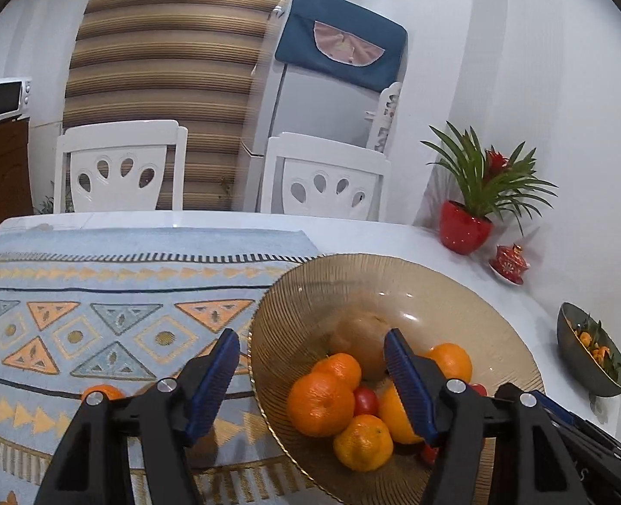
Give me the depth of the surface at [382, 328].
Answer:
213 mm
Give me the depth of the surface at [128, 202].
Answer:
528 mm
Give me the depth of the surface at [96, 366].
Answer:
158 mm
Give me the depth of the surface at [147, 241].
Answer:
344 mm
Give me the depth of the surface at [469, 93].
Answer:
556 mm
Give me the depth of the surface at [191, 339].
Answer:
220 mm
